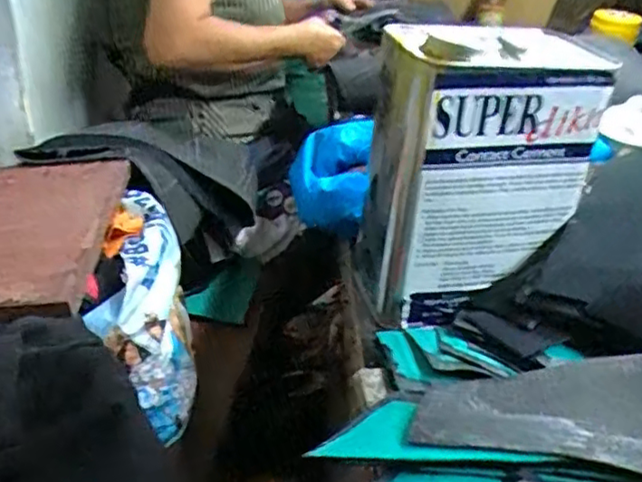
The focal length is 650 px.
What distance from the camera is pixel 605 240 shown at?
1.609ft

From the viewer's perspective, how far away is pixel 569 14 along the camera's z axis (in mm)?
2271

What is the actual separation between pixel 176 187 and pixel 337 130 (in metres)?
0.224

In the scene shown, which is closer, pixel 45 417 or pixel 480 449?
pixel 480 449

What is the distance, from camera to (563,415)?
0.380 m

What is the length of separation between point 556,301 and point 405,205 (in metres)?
0.132

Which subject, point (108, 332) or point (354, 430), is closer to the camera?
point (354, 430)

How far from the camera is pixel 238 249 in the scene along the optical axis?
38.41 inches

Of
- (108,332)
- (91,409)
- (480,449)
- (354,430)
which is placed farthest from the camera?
(108,332)

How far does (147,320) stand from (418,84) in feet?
1.223

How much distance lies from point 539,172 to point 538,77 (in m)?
0.077

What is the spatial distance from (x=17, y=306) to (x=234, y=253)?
42.2 centimetres

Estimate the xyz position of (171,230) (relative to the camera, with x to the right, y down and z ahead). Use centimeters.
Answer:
(-17.2, -1.2, 75.1)

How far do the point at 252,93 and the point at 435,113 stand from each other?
0.825 meters

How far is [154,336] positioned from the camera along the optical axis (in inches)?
26.30

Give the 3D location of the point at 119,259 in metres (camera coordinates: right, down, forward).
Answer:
(-0.202, 0.019, 0.650)

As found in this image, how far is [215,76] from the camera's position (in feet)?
3.707

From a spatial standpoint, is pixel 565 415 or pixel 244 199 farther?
pixel 244 199

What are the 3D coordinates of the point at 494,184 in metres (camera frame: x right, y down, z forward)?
(0.133, -0.043, 0.499)

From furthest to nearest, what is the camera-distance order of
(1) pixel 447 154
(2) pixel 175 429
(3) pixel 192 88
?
(3) pixel 192 88
(2) pixel 175 429
(1) pixel 447 154

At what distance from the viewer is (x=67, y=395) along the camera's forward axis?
0.515 m

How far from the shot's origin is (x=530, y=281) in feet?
1.597

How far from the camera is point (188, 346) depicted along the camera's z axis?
2.383 ft
